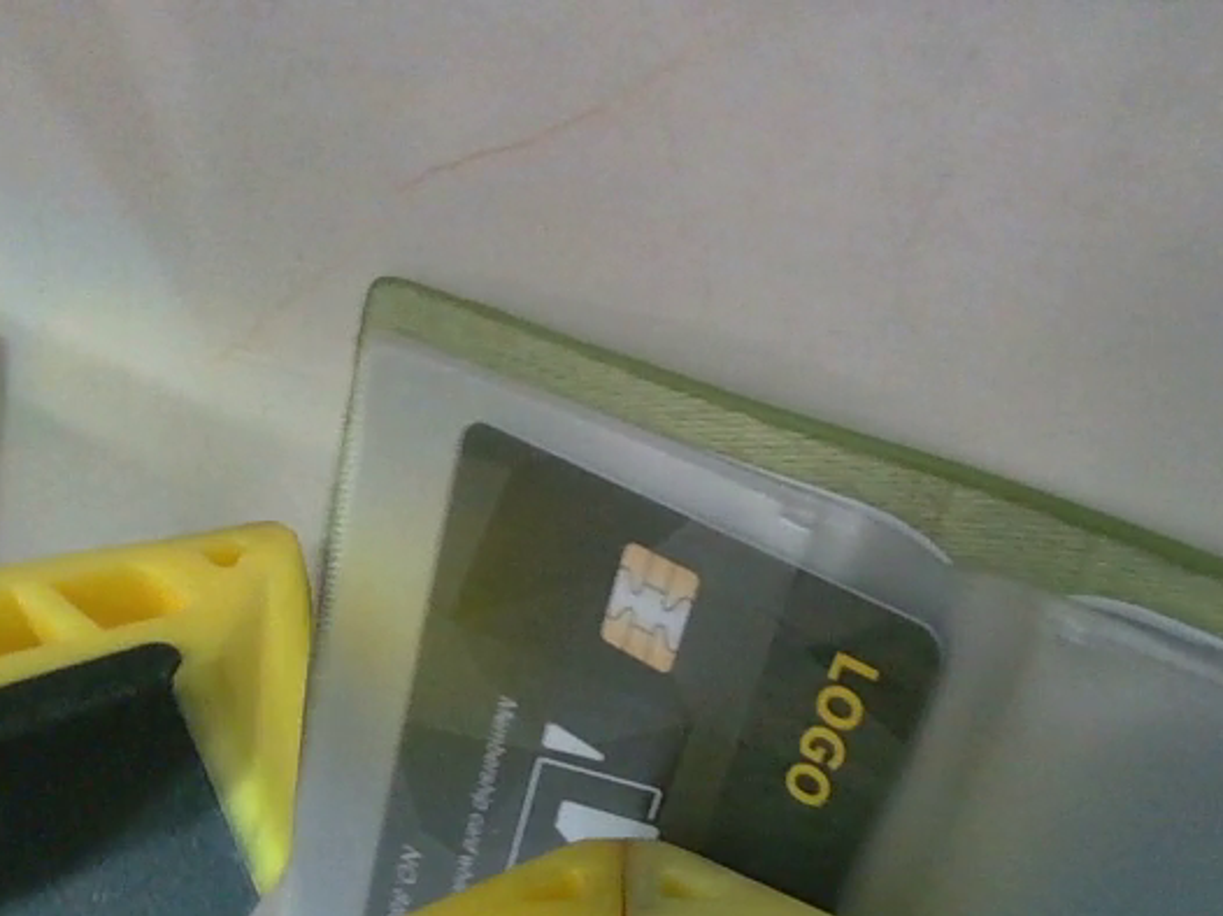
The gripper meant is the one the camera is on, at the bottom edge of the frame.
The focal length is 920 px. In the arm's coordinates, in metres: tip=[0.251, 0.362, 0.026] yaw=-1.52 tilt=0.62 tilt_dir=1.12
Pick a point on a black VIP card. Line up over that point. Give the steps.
Black VIP card: pixel (631, 675)
Spot straight below the gripper: (674, 841)
Gap right in the picture ≈ -0.005 m
Gap up in the picture ≈ 0.018 m
Picture right, in the arm's axes = (cos(yaw), sin(yaw)) = (cos(-1.52), sin(-1.52)) = (0.051, -0.999)
Picture up, in the arm's axes = (-sin(yaw), cos(yaw)) = (0.999, 0.051)
Move = gap right · picture right + gap up · picture up = -0.005 · (0.051, -0.999) + 0.018 · (0.999, 0.051) = (0.018, 0.006) m
Goal = tip + move = (0.251, 0.362) + (0.018, 0.006) = (0.269, 0.368) m
Distance to move = √(0.018² + 0.006²) = 0.019 m
Lined up already (within 0.02 m)? 0.019 < 0.02, so yes
